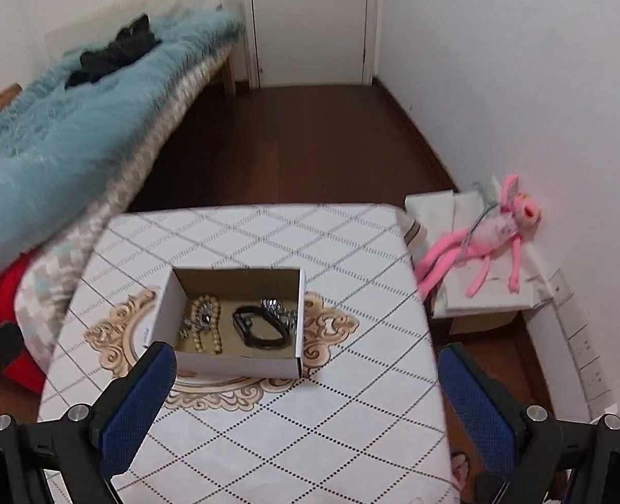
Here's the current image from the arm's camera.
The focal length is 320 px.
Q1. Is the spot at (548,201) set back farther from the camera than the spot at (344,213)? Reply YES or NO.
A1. YES

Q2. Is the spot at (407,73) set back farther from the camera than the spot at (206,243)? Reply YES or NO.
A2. YES

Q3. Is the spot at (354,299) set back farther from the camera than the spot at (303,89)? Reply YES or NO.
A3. NO

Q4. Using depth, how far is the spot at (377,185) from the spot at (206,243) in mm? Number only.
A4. 998

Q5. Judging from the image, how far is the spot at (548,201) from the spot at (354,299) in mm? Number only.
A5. 641

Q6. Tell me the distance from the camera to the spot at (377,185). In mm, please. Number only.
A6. 1350

